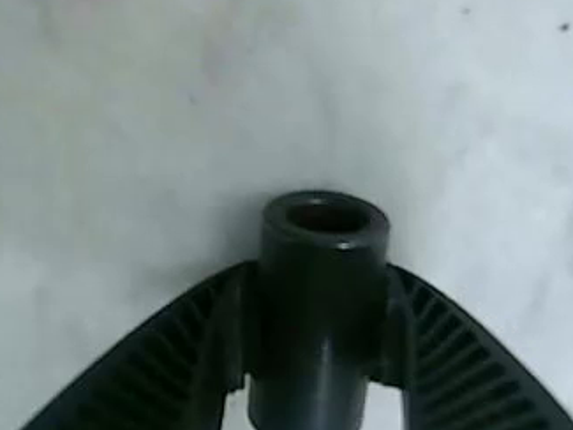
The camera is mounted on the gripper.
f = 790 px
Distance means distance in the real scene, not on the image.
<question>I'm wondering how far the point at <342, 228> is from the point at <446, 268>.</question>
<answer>roughly 1.9 centimeters</answer>
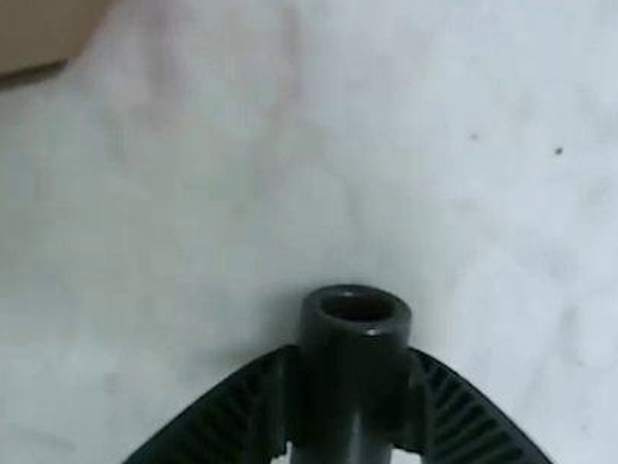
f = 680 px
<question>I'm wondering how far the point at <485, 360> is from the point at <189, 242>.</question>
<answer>roughly 5.9 centimeters</answer>
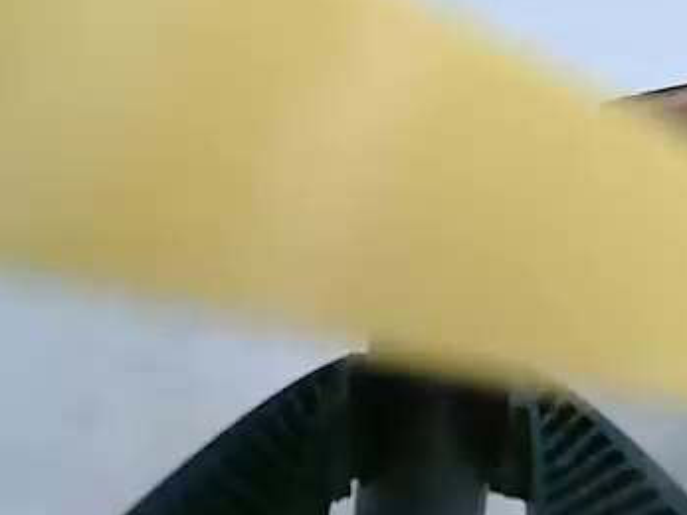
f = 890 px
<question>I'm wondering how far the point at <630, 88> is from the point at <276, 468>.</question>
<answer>roughly 24.8 centimeters</answer>
